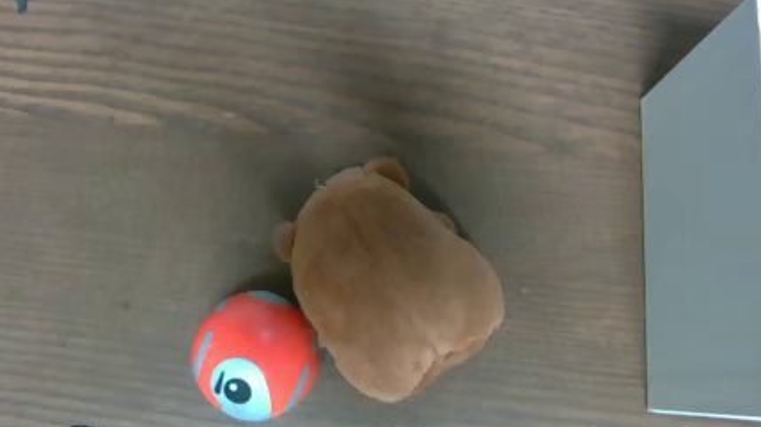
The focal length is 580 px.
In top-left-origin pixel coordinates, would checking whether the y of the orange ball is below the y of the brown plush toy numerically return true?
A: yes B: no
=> B
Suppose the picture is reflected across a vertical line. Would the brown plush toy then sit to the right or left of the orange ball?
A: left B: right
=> A
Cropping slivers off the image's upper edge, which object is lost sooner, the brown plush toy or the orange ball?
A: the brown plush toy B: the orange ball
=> A
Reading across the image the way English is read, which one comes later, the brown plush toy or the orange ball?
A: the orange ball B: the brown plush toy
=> B
